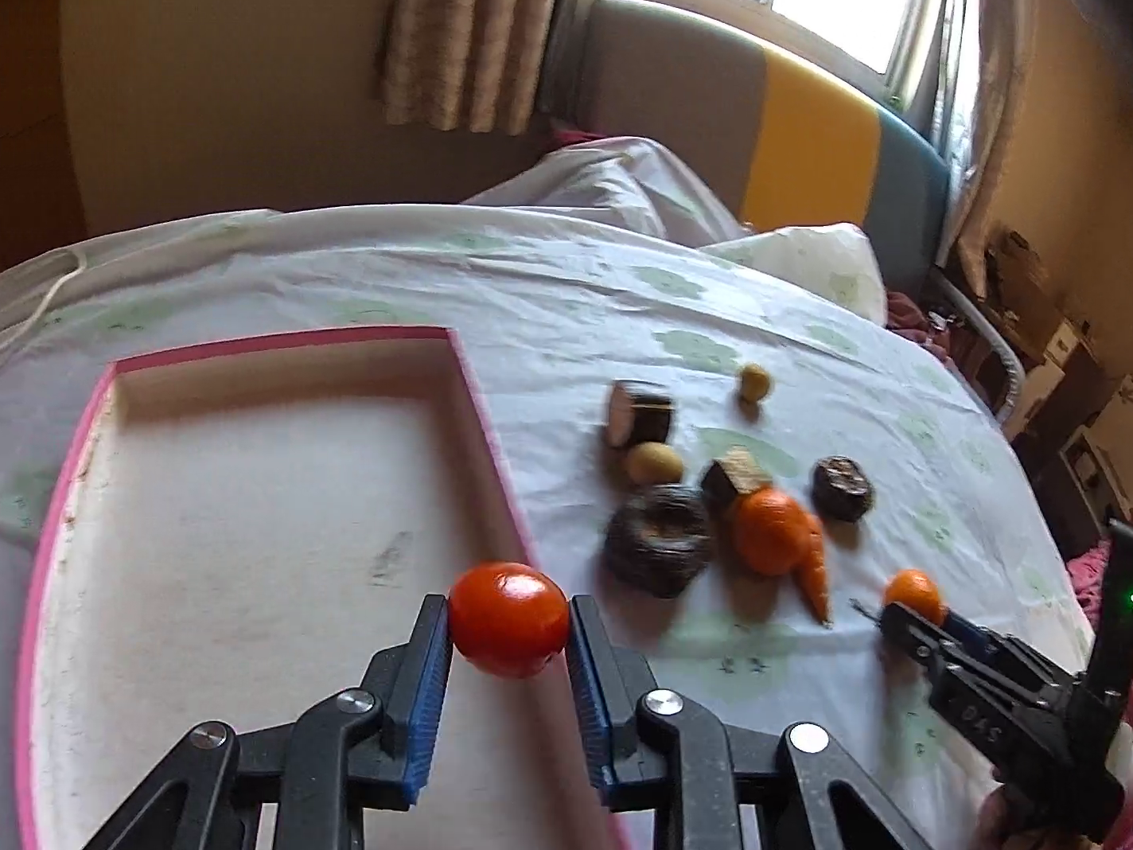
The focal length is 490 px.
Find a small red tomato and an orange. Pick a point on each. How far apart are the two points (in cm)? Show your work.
Small red tomato: pixel (508, 617), depth ≈ 10.0 cm
Orange: pixel (914, 595), depth ≈ 17.6 cm
Offset in the image plane ≈ 20.5 cm
Depth offset = 17.6 - 10.0 = 7.6 cm
Straight-line distance = √(offset in the image plane² + depth offset²) = √(20.5² + 7.6²) = 21.9 cm
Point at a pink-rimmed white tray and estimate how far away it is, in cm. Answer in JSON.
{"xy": [264, 528], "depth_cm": 18.2}
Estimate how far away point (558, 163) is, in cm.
62.3
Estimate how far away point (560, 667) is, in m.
0.144
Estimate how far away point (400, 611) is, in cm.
17.2
